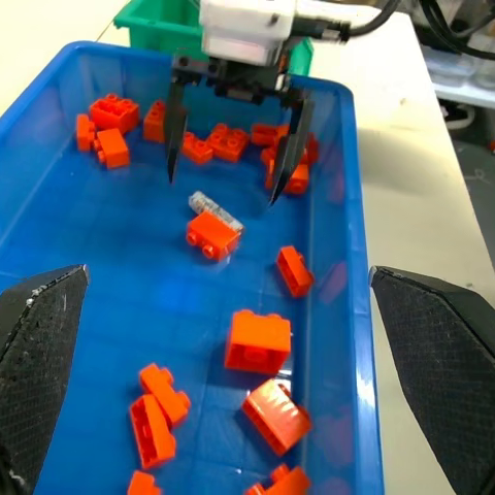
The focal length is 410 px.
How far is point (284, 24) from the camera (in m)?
0.192
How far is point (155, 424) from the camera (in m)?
0.192
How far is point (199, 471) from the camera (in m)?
0.194
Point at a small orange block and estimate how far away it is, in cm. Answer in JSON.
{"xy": [282, 422], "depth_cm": 19.8}
